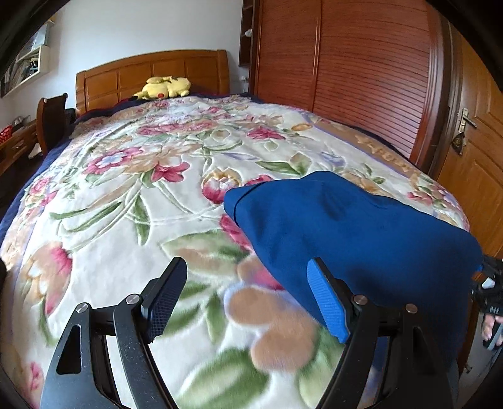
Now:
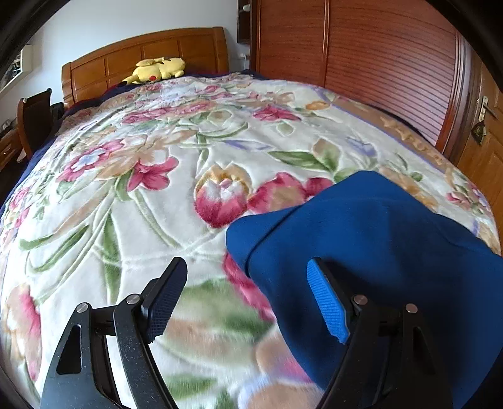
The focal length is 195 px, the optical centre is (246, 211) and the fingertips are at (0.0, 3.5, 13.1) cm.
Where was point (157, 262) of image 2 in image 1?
[177, 220]
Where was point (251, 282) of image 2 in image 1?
[238, 230]
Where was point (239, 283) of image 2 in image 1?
[229, 231]
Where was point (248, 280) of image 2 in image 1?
[236, 228]
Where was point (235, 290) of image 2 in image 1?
[226, 235]
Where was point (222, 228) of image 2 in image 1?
[220, 204]
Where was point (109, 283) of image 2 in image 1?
[140, 233]
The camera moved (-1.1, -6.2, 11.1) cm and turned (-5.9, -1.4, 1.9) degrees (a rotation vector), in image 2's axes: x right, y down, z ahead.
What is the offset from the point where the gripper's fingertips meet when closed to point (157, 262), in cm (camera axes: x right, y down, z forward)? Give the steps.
Same point in image 1: (177, 220)
Lens distortion: too large to triangulate
Estimated depth ≈ 17.5 cm
Right of the camera ≈ -8.8 cm
Down from the camera ≈ 5.1 cm
Offset = (right, down, depth) − fingertips = (-8.8, 5.1, 17.5) − (0.0, 3.5, 13.1) = (-8.8, 1.6, 4.4) cm
Between the fingers? no
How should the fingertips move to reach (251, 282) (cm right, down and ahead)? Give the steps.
Same point in image 1: (238, 230)
Lens distortion: small
With the camera's turn undone = (238, 230) rotated by (5.9, 1.4, -1.9) degrees = (243, 210)
Shift in y = 210 − 282 = -72 px
Pixels from centre = 210 − 211 = -1 px
Depth = (focal length × move down − pixels from centre × move ahead) ÷ shift = (195 × (-6.2) − (-1) × 11.1) ÷ (-72) = (-1209 − (-11.1)) ÷ (-72) = -1197.9 ÷ (-72) = 16.6 cm
Right of the camera ≈ 0.4 cm
Down from the camera ≈ 6.4 cm
Offset = (right, down, depth) − fingertips = (0.4, 6.4, 16.6) − (0.0, 3.5, 13.1) = (0.4, 2.9, 3.5) cm
Between the fingers? no
